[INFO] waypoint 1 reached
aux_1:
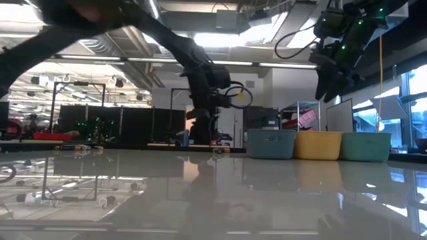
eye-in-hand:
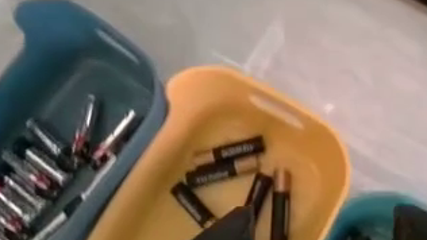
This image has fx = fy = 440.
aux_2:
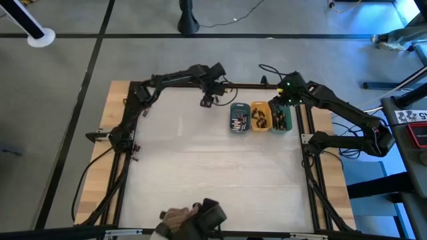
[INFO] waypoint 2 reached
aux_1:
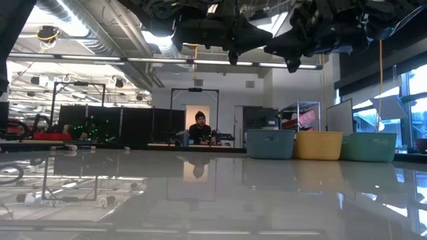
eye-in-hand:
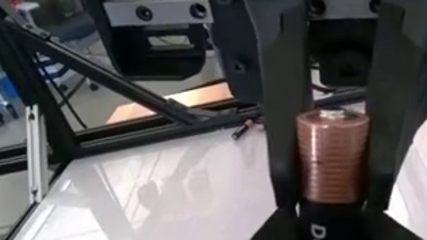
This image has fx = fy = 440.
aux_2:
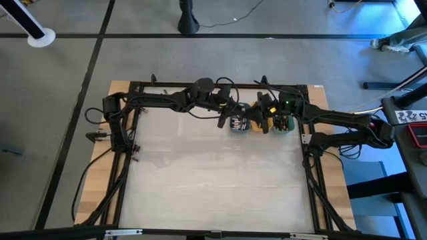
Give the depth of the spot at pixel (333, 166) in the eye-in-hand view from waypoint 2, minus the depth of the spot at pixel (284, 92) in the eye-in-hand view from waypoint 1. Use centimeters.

-19.0 centimeters.

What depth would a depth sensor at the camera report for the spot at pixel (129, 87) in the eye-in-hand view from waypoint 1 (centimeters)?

29.2 centimeters.

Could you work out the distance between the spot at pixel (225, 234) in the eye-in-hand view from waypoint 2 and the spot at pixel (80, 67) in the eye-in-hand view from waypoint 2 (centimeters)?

35.4 centimeters.

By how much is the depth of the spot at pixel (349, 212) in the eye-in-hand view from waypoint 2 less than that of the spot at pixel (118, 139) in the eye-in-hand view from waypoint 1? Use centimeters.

19.6 centimeters.

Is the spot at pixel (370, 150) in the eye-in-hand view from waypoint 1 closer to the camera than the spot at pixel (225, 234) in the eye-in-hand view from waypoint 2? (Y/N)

Y.

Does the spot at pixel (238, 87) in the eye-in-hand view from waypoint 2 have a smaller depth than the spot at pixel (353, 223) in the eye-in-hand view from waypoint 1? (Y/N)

Y.

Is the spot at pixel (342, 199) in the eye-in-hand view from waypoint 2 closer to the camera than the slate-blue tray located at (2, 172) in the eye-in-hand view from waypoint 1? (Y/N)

Y.

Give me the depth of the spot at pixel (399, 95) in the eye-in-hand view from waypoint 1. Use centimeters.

25.4 centimeters.

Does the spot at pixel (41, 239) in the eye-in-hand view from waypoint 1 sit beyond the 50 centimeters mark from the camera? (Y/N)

N.

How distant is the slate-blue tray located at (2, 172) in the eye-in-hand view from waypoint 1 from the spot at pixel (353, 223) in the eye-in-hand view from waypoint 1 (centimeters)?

21.7 centimeters.

